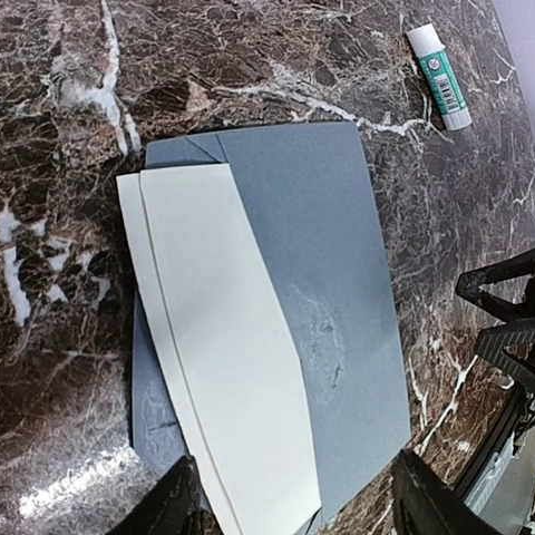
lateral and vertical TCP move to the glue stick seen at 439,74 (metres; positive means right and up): [0.114, 0.122]
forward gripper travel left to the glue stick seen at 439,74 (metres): 0.236
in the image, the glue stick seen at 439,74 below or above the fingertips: above
